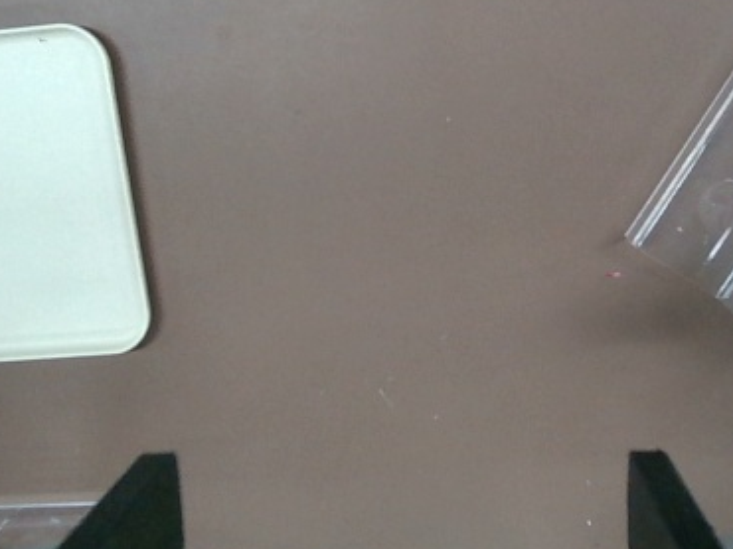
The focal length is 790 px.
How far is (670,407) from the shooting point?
1.999ft

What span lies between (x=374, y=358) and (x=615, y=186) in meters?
0.23

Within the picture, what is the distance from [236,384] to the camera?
667mm

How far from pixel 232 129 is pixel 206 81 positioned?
0.04m

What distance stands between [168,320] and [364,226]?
179mm

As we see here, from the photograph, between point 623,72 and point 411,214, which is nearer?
point 623,72

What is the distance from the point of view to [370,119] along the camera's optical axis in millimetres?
588

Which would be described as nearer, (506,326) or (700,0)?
(700,0)

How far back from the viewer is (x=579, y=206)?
57.8 centimetres

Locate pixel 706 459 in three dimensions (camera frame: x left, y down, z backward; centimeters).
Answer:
(-26.9, 14.7, -61.6)

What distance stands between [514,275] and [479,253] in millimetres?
32

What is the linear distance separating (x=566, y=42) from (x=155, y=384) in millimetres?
426

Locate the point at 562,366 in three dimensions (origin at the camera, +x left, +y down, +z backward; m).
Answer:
(-0.154, 0.073, -0.615)

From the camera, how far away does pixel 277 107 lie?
59.7cm

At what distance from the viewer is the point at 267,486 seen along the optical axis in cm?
68.8

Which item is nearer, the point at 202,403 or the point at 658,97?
the point at 658,97

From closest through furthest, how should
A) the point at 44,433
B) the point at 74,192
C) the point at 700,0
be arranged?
1. the point at 700,0
2. the point at 74,192
3. the point at 44,433

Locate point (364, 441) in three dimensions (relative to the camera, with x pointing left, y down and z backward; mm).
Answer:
(0, 135, -661)

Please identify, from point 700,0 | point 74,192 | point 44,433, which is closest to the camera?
point 700,0

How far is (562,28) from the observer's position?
54.5 cm

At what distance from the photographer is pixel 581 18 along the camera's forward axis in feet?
1.77

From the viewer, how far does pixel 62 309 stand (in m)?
0.67

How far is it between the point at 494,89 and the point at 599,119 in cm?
8.1
